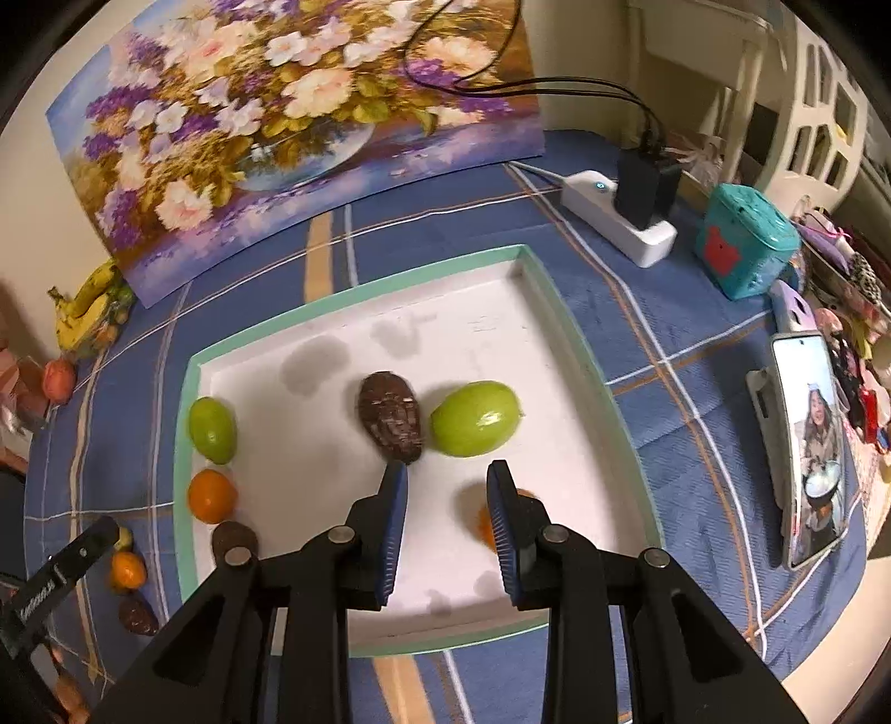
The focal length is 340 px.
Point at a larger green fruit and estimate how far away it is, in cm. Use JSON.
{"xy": [478, 418], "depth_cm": 17.3}
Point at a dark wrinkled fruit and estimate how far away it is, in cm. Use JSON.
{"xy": [388, 408], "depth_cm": 18.8}
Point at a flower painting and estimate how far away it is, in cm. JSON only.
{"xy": [209, 174], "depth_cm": 26.6}
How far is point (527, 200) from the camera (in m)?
0.309
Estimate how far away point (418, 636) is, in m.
0.152
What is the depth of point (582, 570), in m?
0.062
